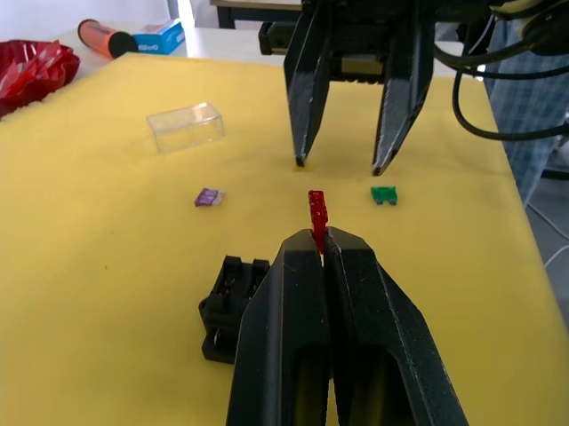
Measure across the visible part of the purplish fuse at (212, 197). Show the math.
True size ≈ 1.9 cm
Edge pixels: (196, 197), (222, 197)
Size in the image = 222 - 196 = 26 px
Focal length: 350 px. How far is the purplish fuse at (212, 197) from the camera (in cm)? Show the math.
Depth = focal length * true size / size in the image = 350 * 1.9 / 26 = 25.6 cm
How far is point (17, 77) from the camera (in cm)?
41.9
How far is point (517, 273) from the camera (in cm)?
20.3
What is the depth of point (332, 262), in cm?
7.6
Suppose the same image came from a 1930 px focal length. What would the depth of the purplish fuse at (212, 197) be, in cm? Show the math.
Depth = focal length * true size / size in the image = 1930 * 1.9 / 26 = 141.0 cm
